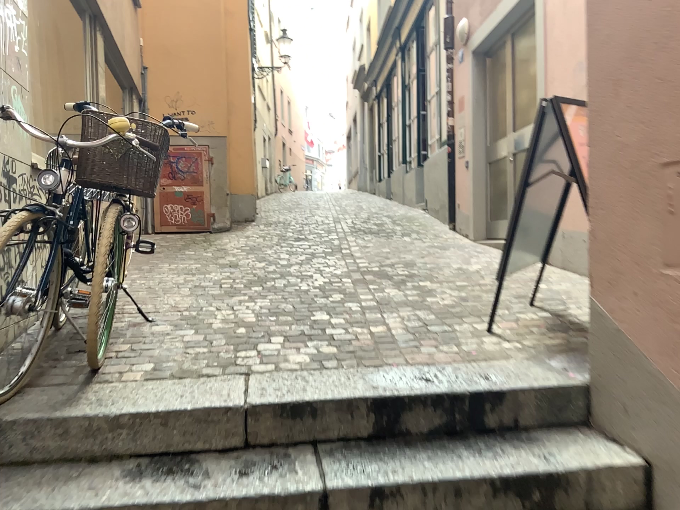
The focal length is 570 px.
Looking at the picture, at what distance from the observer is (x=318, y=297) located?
3719 millimetres

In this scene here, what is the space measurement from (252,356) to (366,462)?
865 mm

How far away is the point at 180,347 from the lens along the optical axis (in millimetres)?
2627

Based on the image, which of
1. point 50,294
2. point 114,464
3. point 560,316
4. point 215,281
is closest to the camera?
point 114,464

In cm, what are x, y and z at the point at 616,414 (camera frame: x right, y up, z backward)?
(95, -54, -192)

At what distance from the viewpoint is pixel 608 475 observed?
5.72 ft

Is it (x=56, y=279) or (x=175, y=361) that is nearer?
(x=56, y=279)

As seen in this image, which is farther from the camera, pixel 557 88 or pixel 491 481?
pixel 557 88

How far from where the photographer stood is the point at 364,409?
6.50 feet

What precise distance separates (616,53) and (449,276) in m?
2.63

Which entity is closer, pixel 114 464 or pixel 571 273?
pixel 114 464

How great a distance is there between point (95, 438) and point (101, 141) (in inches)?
45.3

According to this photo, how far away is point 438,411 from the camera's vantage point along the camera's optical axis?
2.01 m

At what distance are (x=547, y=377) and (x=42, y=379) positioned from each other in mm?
1970

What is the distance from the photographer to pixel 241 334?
285cm

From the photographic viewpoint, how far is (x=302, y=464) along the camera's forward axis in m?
1.80

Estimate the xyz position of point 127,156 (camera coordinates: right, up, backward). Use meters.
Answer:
(-0.84, 0.40, -2.32)

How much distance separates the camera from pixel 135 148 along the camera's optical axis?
7.56 feet

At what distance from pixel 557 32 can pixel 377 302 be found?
268 centimetres

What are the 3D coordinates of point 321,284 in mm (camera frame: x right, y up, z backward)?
(-94, -211, -4133)

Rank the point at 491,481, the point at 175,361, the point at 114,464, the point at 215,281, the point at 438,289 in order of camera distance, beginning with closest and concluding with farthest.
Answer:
1. the point at 491,481
2. the point at 114,464
3. the point at 175,361
4. the point at 438,289
5. the point at 215,281

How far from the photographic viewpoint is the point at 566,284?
12.6 ft

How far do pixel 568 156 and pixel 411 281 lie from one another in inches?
69.2
